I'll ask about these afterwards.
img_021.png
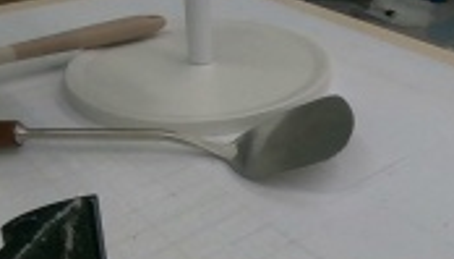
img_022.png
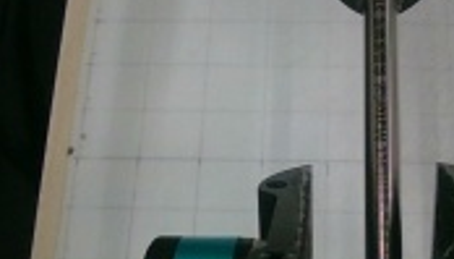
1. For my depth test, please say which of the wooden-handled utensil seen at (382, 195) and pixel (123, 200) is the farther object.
pixel (123, 200)
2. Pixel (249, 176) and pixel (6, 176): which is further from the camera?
pixel (6, 176)
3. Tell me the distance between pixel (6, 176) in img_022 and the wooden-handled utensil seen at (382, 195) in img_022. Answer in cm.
about 31.6 cm
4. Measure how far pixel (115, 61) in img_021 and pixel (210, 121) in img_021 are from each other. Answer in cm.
about 13.2 cm
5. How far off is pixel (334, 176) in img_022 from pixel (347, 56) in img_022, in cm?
about 5.0 cm
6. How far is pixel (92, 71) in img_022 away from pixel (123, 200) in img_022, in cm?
about 5.5 cm
